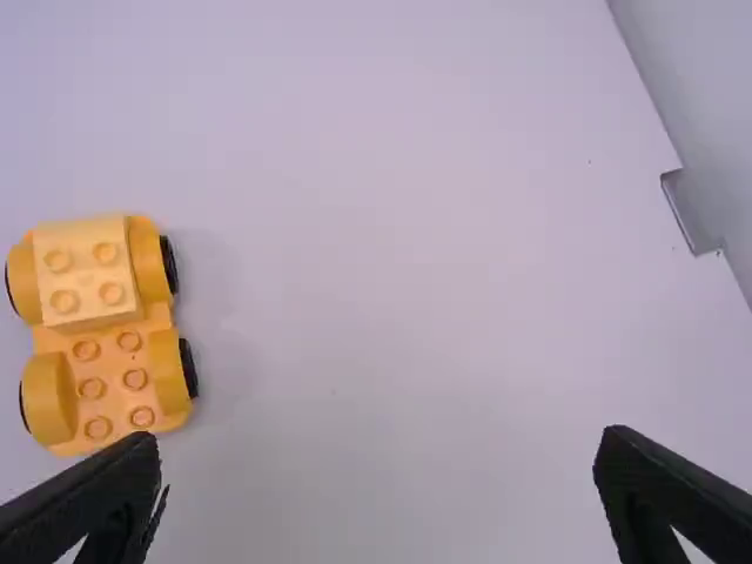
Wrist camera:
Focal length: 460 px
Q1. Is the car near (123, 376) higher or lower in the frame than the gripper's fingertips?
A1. higher

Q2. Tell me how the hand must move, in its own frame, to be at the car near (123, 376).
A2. 104 mm to the left, then 41 mm down, then 81 mm forward

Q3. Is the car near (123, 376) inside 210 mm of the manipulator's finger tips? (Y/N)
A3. Y

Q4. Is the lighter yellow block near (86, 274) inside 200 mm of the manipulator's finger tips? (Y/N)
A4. Y

